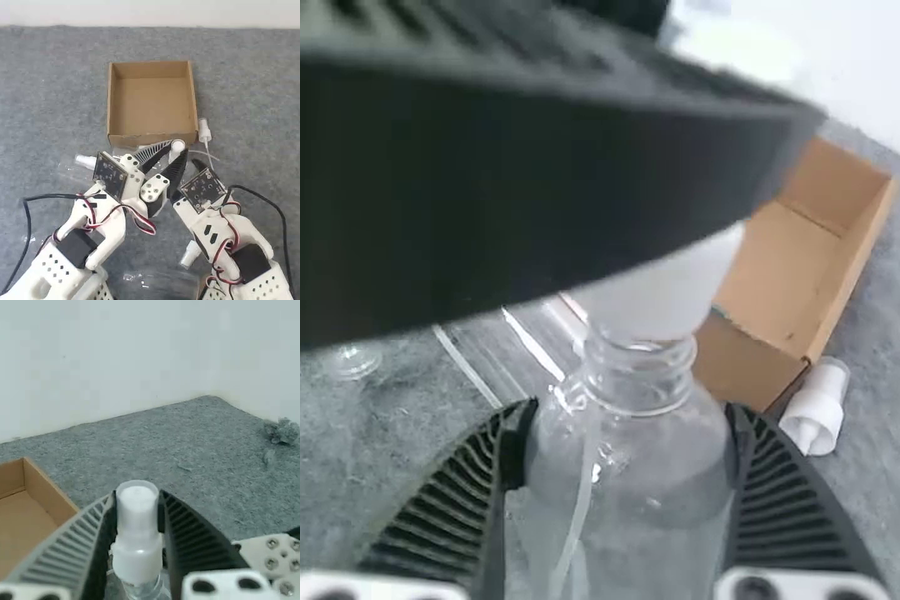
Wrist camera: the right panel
In this image, the depth of the spot at pixel (643, 283) is roughly 3.3 inches.
Measured in 3D, the distance from the spot at pixel (816, 194) to the spot at pixel (672, 400) is 10.4 inches.
Measured from the camera, the spot at pixel (672, 400) is 4.2 inches away.
Looking through the camera, the spot at pixel (885, 294) is about 12.4 inches away.
The camera depth at the spot at pixel (511, 332) is 10.0 inches.
The spot at pixel (769, 224) lies at roughly 13.2 inches from the camera.
Measured in 3D, the distance from the spot at pixel (511, 332) to the spot at pixel (885, 294) is 8.3 inches.
